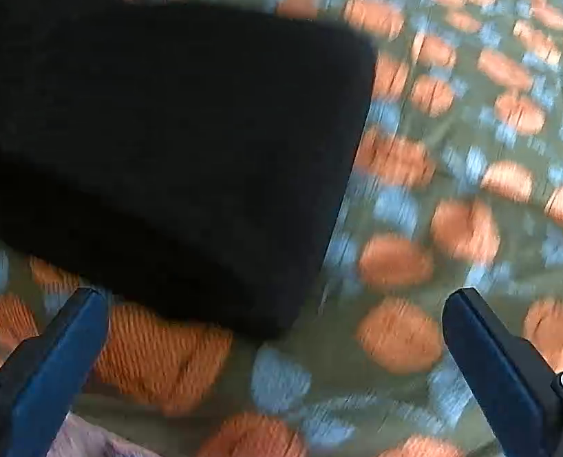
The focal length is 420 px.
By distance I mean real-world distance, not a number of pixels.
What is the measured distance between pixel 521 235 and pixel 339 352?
11.6 centimetres

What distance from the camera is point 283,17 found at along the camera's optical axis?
24.5cm

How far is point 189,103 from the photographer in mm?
204

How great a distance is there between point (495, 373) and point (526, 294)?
0.13 meters

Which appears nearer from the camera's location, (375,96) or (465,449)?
(465,449)

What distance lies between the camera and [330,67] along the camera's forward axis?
22.3 centimetres

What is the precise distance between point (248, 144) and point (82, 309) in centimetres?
11.8

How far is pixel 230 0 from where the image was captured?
0.971 feet

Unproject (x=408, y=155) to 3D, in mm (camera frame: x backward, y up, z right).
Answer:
(-219, 38, 69)

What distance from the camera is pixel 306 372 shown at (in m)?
0.16

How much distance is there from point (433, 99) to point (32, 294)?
0.24 m

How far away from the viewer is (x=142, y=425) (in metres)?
0.15

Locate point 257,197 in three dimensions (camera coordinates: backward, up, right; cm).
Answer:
(-17.6, 1.3, -1.0)

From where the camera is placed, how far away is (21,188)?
178 millimetres

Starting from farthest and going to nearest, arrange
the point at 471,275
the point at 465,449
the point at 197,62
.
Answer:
the point at 197,62
the point at 471,275
the point at 465,449

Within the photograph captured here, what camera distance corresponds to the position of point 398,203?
0.20 metres

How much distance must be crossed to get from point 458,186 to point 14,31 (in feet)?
1.03

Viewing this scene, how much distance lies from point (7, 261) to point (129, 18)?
7.01 inches

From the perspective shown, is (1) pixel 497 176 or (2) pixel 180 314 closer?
(2) pixel 180 314

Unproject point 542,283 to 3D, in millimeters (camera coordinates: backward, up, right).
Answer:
(-186, -32, 133)

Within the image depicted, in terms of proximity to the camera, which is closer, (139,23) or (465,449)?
(465,449)

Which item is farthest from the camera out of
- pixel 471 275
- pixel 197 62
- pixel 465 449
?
pixel 197 62

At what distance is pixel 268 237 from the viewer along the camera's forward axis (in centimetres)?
16.8
